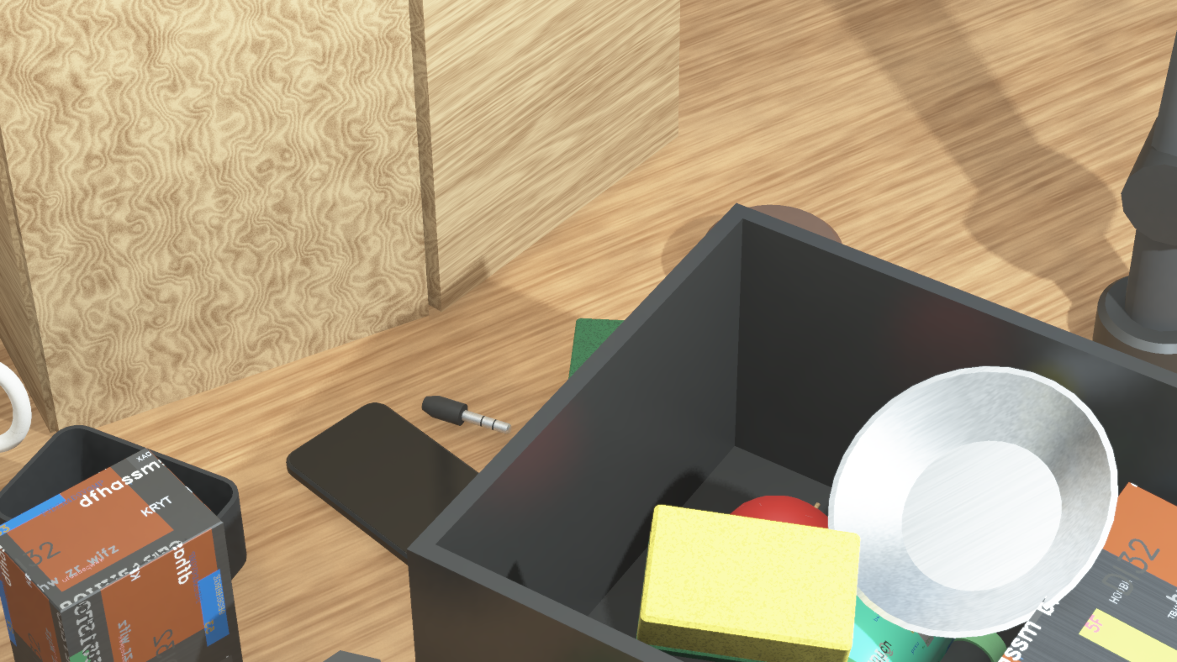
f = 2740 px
measured depth of the sponge at <747, 589> = 4 feet.
farther from camera (the plug at <460, 414> vs pixel <56, 656>) = The plug at <460, 414>.
Distance (the plug at <460, 414>, the sponge at <747, 589>) = 1 foot.
measured depth of pixel <454, 298> = 5 feet.
camera proximity the plate at <975, 501> vs pixel <593, 132> = The plate at <975, 501>.
